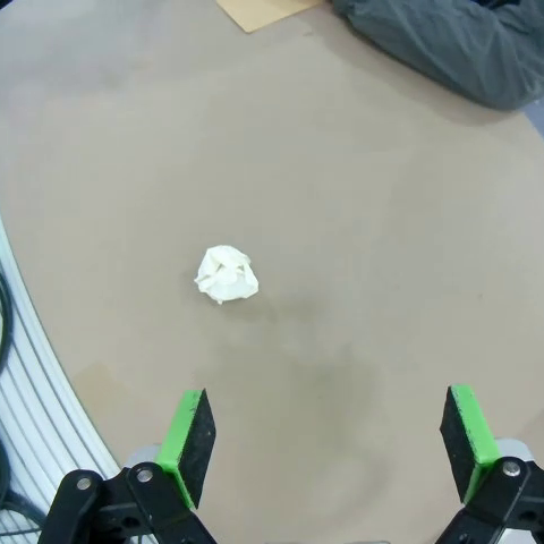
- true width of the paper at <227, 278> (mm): 51
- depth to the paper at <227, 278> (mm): 350
